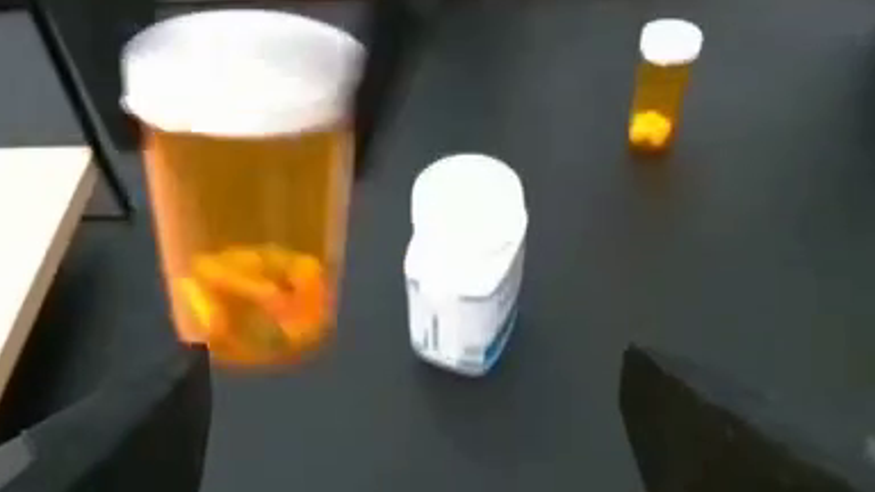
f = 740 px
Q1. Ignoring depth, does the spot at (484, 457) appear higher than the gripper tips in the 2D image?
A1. No.

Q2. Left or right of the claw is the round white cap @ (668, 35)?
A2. I'd say right.

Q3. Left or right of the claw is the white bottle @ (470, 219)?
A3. I'd say right.

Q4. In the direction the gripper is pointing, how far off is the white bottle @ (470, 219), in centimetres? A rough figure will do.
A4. Around 16 cm forward.

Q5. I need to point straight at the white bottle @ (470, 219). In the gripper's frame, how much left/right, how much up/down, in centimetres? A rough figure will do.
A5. You'd move 3 cm right and 2 cm down.

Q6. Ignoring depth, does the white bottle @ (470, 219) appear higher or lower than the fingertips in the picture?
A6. The white bottle @ (470, 219) is higher in the picture.

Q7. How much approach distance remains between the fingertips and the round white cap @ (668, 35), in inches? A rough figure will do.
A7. 10 in.

